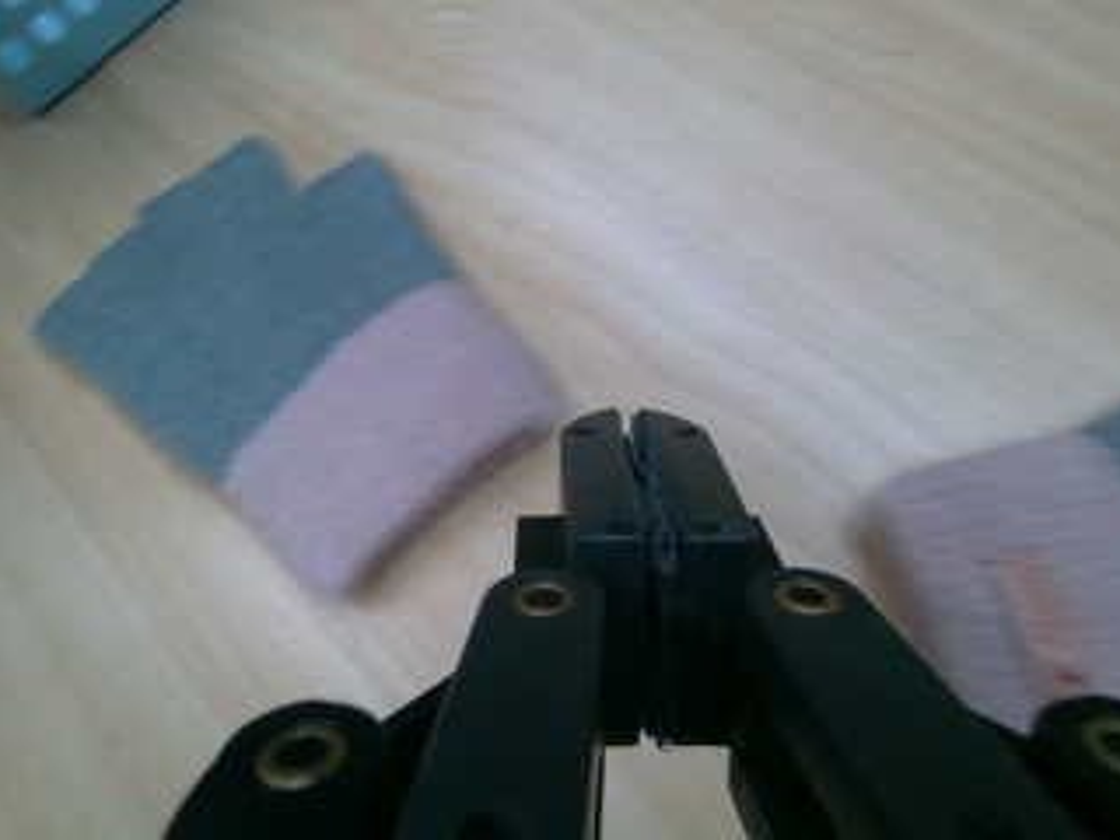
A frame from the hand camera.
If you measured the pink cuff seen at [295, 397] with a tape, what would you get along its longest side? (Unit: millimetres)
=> Around 83 mm, longest side.
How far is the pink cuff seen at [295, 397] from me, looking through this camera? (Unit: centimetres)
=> The depth is 20.6 cm.
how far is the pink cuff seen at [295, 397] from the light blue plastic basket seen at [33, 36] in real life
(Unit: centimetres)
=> Straight line: 17.4 cm.
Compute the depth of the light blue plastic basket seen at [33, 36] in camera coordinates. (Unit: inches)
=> I'd say 10.2 in.
